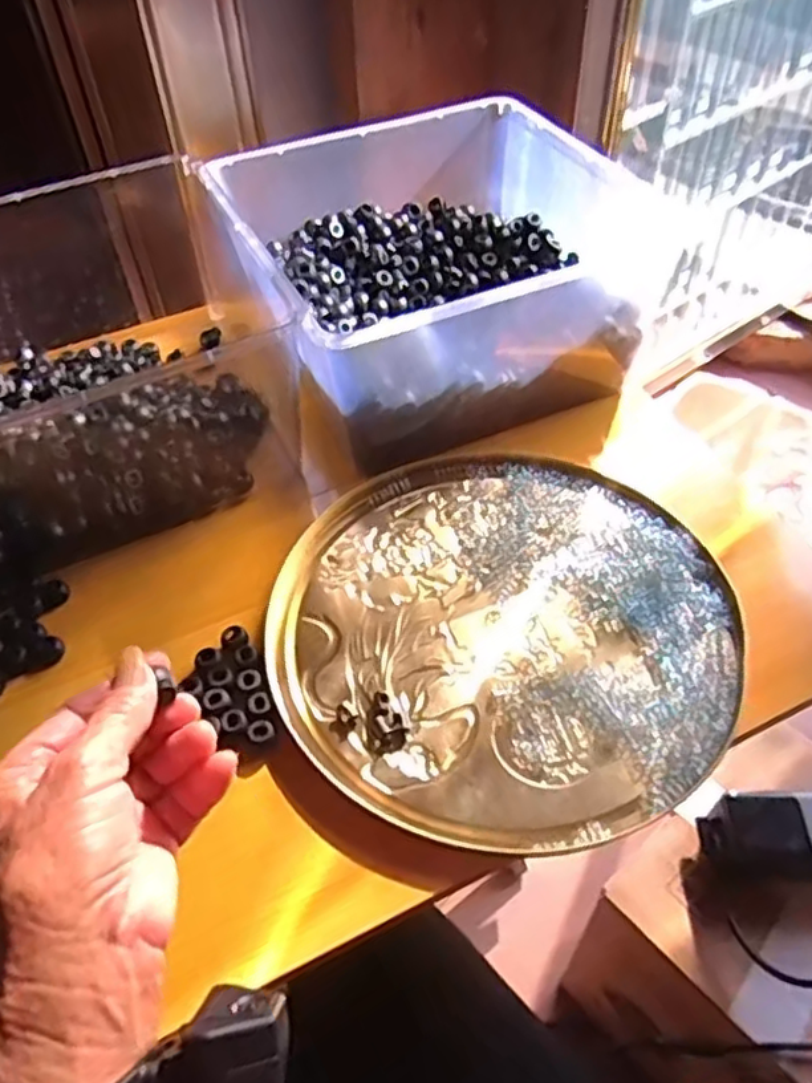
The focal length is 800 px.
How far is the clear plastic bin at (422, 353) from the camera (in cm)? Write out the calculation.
Opposite edges: (273, 310), (647, 185)
Real size ~ 33.0 cm
Size in the image = sqrt((647 - 273)**2 + (310 - 185)**2) = 394 px
Depth = focal length * real size / size in the image = 800 * 33.0 / 394 = 67.0 cm
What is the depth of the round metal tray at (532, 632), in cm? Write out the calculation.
Opposite edges: (265, 657), (746, 657)
Real size ~ 31.1 cm
Size in the image = 746 - 265 = 481 px
Depth = focal length * real size / size in the image = 800 * 31.1 / 481 = 51.7 cm
